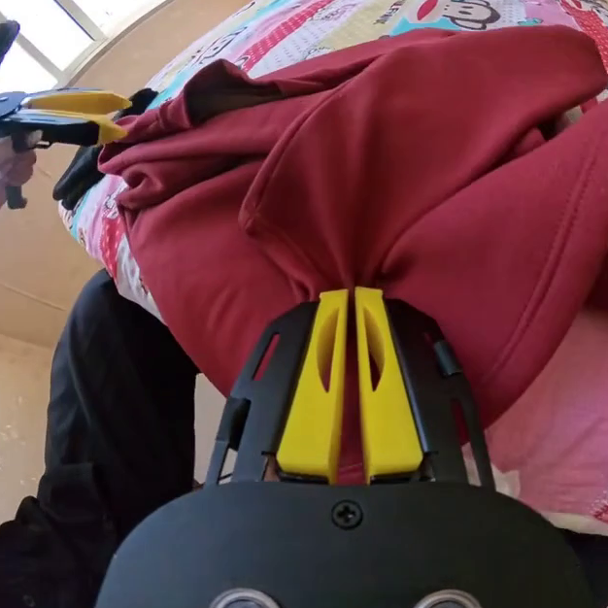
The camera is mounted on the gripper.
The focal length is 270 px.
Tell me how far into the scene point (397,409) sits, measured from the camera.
69 millimeters.

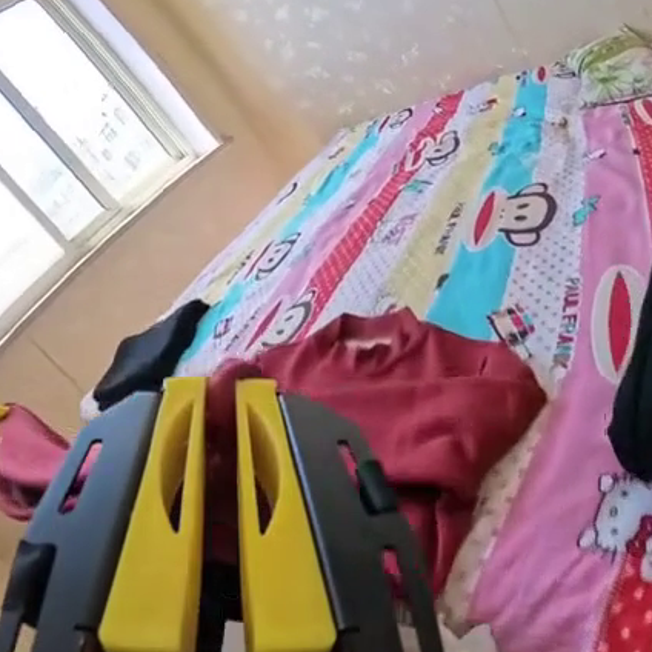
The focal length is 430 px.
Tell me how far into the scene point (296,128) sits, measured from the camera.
2397 millimeters.

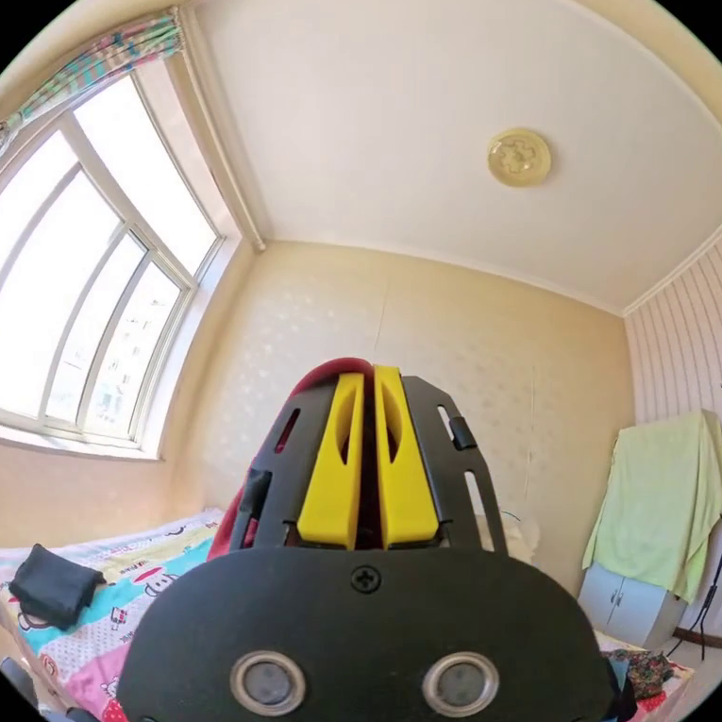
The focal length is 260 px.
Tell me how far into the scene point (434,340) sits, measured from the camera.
2280 millimeters.

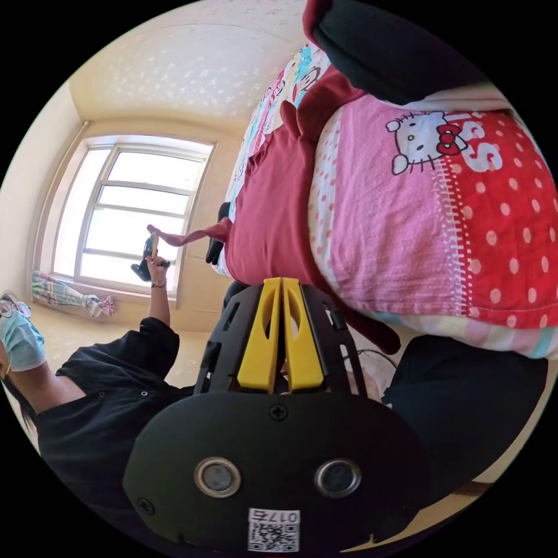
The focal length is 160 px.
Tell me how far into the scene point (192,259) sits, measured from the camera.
1812 millimeters.

